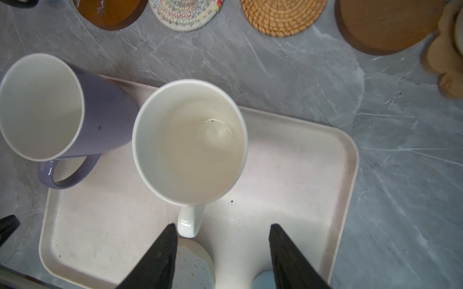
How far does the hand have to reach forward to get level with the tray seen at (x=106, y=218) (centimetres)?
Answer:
The tray seen at (x=106, y=218) is 9.9 centimetres ahead.
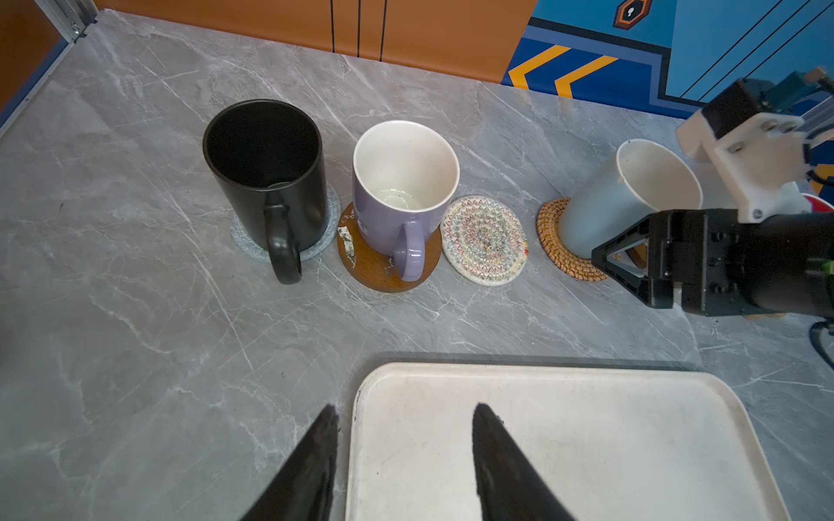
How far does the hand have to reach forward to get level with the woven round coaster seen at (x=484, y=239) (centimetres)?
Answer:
The woven round coaster seen at (x=484, y=239) is 23.8 centimetres ahead.
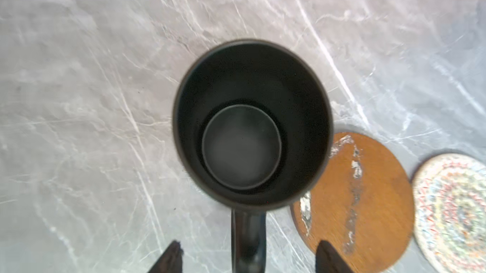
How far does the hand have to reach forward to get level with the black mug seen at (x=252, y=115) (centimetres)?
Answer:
The black mug seen at (x=252, y=115) is 12.9 centimetres ahead.
